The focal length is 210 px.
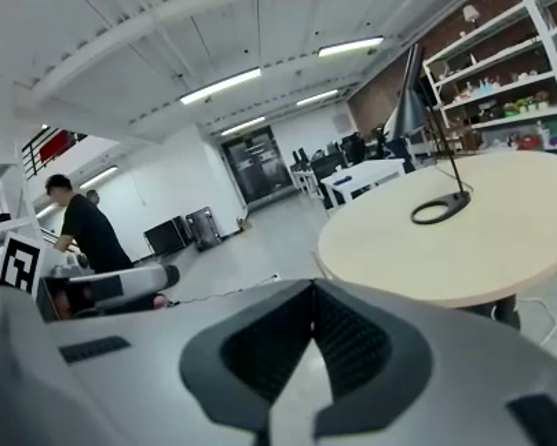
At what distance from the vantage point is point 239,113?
447.5 cm

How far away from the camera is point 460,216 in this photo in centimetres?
45.3

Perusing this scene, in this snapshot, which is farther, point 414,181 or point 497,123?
point 497,123

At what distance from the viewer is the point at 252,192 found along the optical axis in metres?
4.988

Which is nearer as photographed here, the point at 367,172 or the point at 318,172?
the point at 367,172

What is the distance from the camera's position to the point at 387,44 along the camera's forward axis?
2.890m

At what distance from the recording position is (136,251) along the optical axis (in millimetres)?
4858

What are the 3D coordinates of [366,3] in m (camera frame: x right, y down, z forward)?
(1.127, -3.025, 1.696)

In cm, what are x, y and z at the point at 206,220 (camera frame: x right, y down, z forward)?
(-162.7, -1.6, 475.1)

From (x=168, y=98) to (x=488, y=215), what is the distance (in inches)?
158.99

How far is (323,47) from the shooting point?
2328mm

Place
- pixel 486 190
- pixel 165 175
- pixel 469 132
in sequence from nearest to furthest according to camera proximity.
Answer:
pixel 486 190, pixel 469 132, pixel 165 175

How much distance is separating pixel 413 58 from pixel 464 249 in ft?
1.768

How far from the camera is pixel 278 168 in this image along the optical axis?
4.912m

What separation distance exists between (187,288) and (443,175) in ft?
10.773

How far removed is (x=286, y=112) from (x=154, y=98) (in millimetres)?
2880

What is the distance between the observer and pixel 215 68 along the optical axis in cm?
255.4

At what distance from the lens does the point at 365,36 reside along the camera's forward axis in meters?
2.660

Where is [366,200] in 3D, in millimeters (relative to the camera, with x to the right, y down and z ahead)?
(442, -104, 979)

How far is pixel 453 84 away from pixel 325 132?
3.007 metres

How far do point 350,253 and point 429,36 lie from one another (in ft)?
14.928

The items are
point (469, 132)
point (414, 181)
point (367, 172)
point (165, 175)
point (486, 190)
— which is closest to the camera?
point (486, 190)

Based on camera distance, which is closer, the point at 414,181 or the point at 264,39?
the point at 414,181
